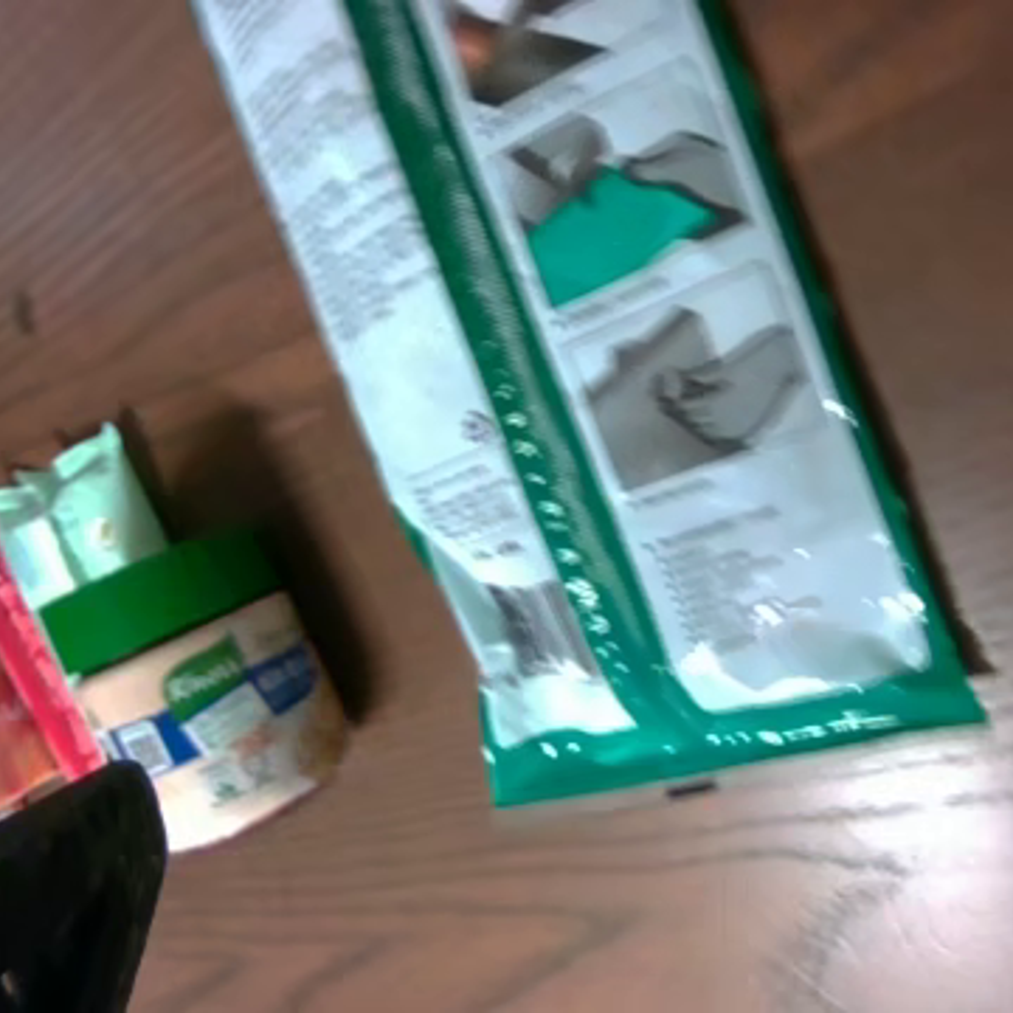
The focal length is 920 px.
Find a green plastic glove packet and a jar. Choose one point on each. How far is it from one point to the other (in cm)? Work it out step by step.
Green plastic glove packet: at (521, 178), depth ≈ 21.8 cm
Jar: at (178, 637), depth ≈ 25.7 cm
Gap across the image ≈ 15.3 cm
Depth gap = 25.7 − 21.8 = 3.9 cm
Distance = √(gap across the image² + depth gap²) = √(15.3² + 3.9²) = 15.8 cm
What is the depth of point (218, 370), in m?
0.29
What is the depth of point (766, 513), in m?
0.21
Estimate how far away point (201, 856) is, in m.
0.37
